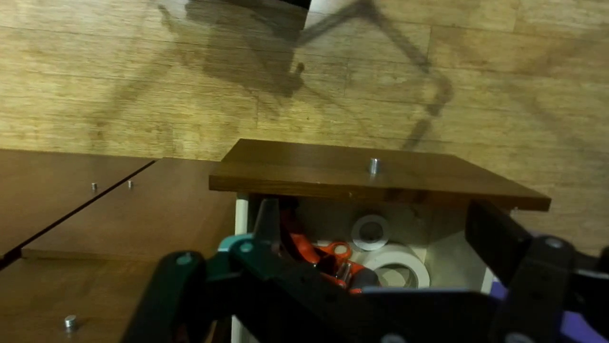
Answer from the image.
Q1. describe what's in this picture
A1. A wrist or gripper camera looks down at an open brown-fronted drawer holding white rolls and some red and dark items, with a wood floor behind it and dark gripper parts in the foreground.

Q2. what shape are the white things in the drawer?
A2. They're round rings with a hole in the middle.

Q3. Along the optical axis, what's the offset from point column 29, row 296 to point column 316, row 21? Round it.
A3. 0.8m.

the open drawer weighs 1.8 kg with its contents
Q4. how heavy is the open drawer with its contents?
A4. It weighs 1.8 kg.

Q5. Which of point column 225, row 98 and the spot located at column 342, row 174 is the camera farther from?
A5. Point column 225, row 98.

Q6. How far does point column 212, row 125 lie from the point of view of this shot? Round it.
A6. 1.3m.

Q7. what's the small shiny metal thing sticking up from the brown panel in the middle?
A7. a drawer knob

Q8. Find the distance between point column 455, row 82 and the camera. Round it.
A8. 1.4m.

